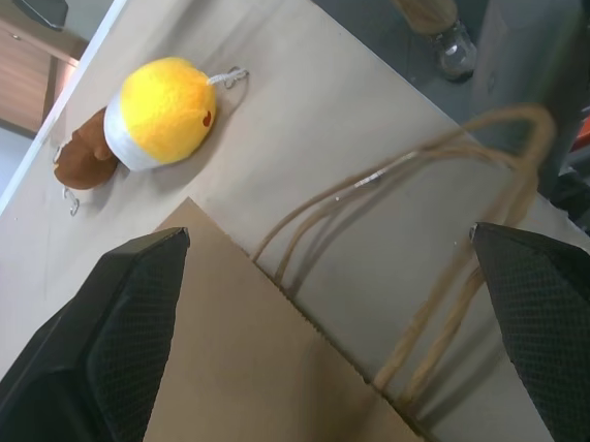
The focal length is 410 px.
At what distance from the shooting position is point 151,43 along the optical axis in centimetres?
42.0

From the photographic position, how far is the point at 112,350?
0.062 meters

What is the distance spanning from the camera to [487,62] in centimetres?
32.6

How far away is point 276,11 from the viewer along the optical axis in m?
0.266

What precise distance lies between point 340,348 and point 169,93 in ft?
0.600

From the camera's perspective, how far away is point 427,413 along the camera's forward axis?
0.119m

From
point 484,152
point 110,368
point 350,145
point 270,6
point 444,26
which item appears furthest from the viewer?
point 444,26

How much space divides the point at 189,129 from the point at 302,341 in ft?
0.521

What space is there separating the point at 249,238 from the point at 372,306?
0.270ft

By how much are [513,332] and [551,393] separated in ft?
0.047

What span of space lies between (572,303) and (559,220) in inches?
2.23

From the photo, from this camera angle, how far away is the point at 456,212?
13.6cm

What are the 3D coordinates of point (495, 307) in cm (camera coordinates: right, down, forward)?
(4.6, 2.0, 9.3)

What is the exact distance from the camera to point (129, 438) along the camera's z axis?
0.220 ft

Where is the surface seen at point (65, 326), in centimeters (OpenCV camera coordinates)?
(-3.4, 1.6, 6.1)

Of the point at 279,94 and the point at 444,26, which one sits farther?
the point at 444,26

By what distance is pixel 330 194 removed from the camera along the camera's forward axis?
7.02 inches

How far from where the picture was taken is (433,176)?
14.7cm

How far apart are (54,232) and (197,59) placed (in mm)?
256

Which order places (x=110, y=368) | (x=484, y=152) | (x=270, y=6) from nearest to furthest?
(x=110, y=368) < (x=484, y=152) < (x=270, y=6)

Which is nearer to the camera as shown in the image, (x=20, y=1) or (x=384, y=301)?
(x=384, y=301)

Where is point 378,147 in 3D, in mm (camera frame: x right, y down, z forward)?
(35, -31, 168)
